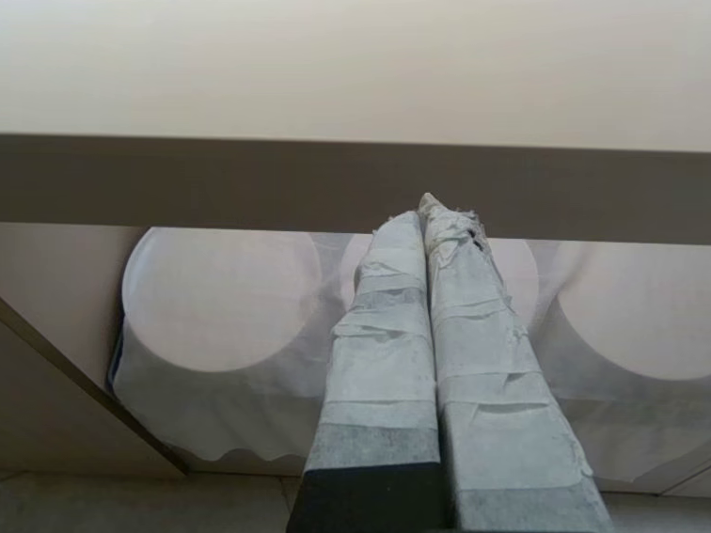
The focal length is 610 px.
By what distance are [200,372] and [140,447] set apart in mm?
267

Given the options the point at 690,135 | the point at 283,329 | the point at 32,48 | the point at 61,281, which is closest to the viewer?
the point at 690,135

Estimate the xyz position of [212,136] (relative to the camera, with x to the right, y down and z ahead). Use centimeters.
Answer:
(-7.3, -6.6, 31.0)

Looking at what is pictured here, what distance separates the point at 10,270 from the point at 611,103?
1.658 feet

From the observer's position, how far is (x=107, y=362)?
727 millimetres

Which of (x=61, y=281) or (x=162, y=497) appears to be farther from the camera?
(x=162, y=497)

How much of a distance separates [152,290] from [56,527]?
604mm

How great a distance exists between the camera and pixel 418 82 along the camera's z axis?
327mm

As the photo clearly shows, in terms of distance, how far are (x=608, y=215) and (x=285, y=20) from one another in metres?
0.228

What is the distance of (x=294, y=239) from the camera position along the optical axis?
2.549ft

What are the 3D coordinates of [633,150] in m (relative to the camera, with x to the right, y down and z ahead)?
(0.141, -0.058, 0.297)

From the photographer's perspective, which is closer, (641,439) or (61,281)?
(61,281)

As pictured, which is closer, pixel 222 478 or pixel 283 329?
pixel 283 329

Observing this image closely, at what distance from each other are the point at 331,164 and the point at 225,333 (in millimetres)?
438

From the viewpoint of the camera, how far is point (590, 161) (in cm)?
30.6

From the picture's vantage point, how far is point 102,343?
71.5 centimetres

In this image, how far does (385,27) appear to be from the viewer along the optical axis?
35.2cm

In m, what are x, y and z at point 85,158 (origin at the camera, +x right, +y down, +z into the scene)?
(-0.146, -0.059, 0.330)

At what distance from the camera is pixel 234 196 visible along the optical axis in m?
0.362

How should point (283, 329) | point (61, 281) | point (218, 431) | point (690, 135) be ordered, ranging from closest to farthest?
point (690, 135), point (61, 281), point (283, 329), point (218, 431)

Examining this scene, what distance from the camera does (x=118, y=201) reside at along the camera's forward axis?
380mm

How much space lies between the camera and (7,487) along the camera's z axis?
110.6cm

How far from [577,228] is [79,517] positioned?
104.7 centimetres
